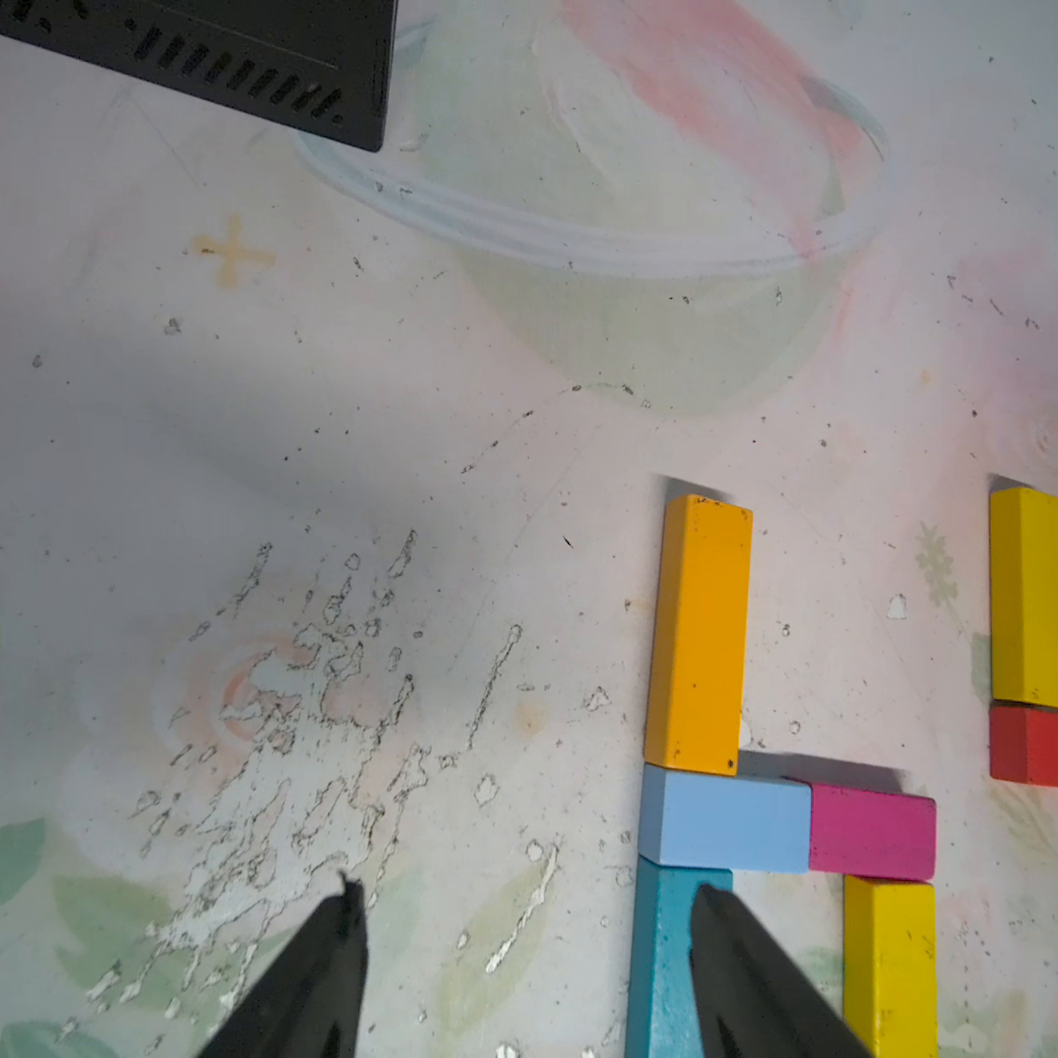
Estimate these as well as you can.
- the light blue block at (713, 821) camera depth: 8 inches
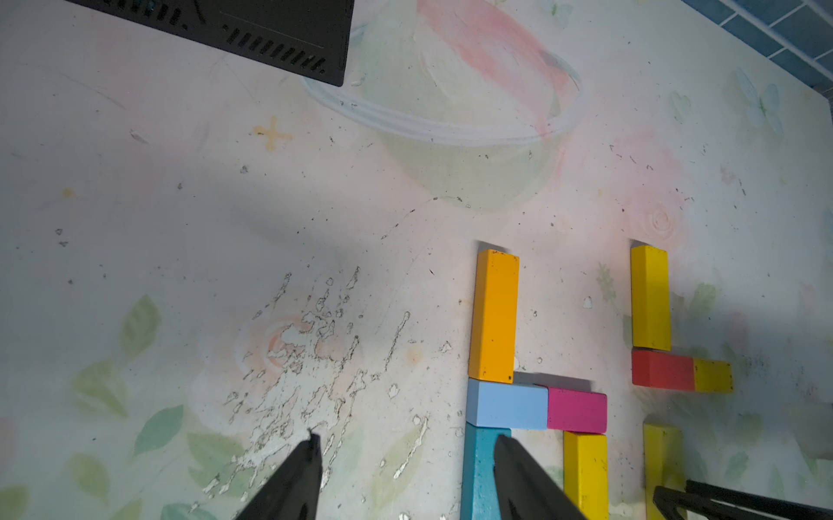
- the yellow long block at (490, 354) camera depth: 8 inches
